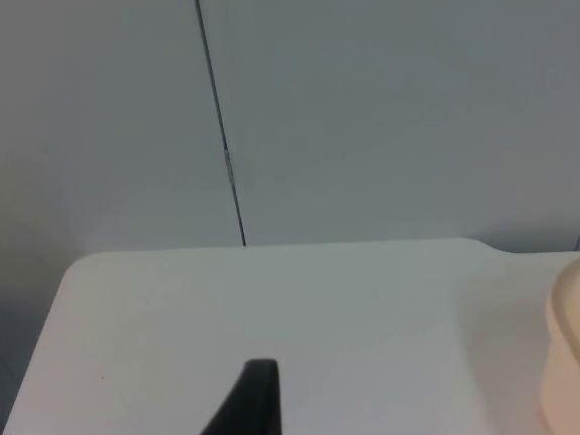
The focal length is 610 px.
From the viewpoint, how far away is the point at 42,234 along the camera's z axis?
29.21 inches

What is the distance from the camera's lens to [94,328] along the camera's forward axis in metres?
0.673

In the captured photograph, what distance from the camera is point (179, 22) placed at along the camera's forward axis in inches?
21.65

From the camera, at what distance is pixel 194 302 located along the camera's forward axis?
2.262ft

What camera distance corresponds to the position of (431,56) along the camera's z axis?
0.571 meters

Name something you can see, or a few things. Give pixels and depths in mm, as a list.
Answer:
- plain grey partition wall (390, 106): 609 mm

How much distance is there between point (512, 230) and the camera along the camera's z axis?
726mm

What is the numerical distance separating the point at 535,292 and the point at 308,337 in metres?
0.251

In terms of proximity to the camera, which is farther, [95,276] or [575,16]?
[95,276]

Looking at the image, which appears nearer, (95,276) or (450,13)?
(450,13)

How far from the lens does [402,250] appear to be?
729 millimetres

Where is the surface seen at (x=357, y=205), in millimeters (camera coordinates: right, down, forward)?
(77, -14, 701)

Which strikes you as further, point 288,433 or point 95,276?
point 95,276

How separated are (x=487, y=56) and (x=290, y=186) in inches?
9.46

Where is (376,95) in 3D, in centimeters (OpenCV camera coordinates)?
(8.4, -11.8, 60.1)

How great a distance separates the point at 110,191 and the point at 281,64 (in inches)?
9.88

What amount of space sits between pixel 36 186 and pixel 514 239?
55.1cm

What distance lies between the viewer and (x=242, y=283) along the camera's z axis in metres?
0.707
